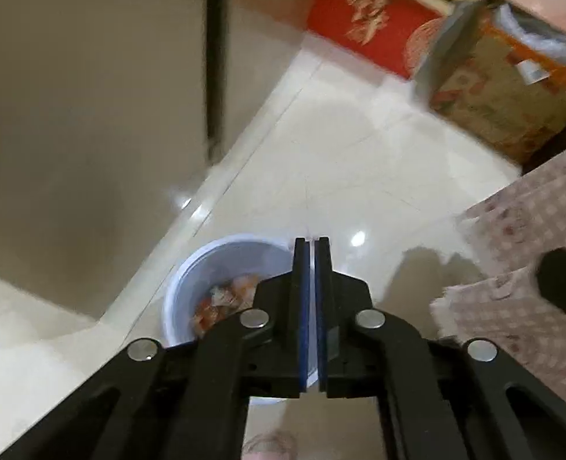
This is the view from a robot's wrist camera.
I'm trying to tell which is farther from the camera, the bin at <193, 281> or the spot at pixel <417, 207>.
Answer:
the spot at pixel <417, 207>
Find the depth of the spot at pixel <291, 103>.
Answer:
953 mm
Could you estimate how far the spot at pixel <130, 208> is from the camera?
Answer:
536 mm
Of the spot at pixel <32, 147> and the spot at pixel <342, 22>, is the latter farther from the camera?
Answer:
yes
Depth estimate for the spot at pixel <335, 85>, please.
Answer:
1005 mm
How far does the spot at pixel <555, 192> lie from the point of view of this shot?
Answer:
335 mm
